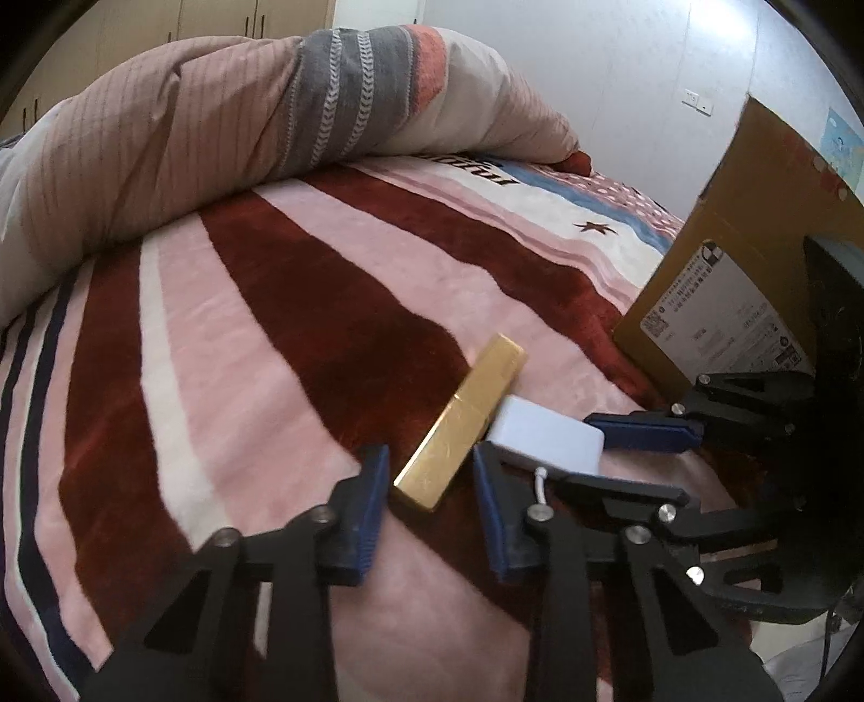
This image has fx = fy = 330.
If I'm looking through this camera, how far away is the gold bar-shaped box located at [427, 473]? about 11.2 centimeters
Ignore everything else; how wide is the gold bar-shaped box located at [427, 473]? about 1.8 centimeters
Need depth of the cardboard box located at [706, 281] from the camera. about 12.4 centimeters
